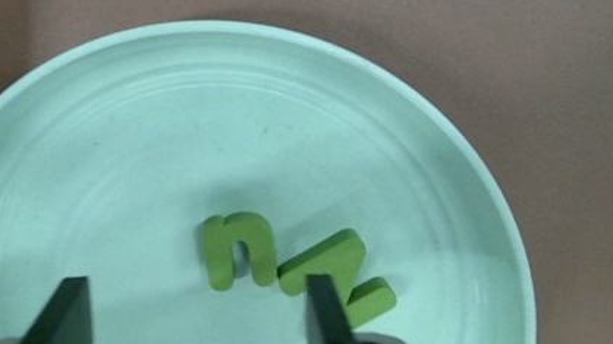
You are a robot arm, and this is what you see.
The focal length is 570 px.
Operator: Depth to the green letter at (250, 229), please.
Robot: The range from the camera to the green letter at (250, 229) is 18.8 centimeters.
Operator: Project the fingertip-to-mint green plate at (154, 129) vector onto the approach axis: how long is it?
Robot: Counting only the direction the gripper points, the mint green plate is ahead of the jaw tips by 3.4 centimeters.
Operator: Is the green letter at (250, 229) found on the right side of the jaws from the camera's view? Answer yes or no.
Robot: yes
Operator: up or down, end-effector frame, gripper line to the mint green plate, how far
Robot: In the tool frame, the up-or-down offset from the tool line to the mint green plate is 4.3 centimeters up.
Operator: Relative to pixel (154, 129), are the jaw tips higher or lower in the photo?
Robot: In the photo, the jaw tips appear lower than pixel (154, 129).
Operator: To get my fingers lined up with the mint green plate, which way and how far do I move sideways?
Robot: Laterally, the mint green plate lies away from the gripper tips by 1.6 centimeters to the left.
